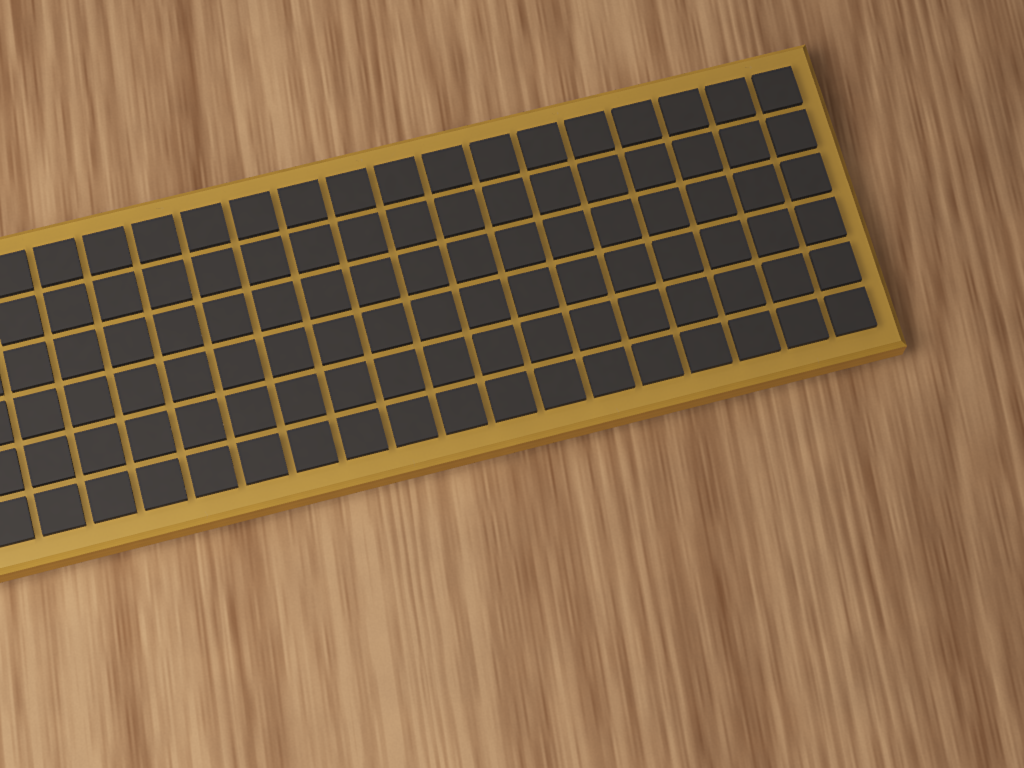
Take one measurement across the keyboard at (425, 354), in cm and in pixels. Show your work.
Physical size ~ 13.1 cm
Endpoints: (373, 148), (454, 467)
Size in the image = sqrt((454 - 373)**2 + (467 - 148)**2) = 329 px
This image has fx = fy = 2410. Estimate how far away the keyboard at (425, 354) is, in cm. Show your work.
Distance = focal length * physical size / size in the image = 2410 * 13.1 / 329 = 96.0 cm
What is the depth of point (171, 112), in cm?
94.8
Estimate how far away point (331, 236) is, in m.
0.914
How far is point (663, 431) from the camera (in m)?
0.910
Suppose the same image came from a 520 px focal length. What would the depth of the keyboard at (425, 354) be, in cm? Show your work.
Distance = focal length * physical size / size in the image = 520 * 13.1 / 329 = 20.7 cm
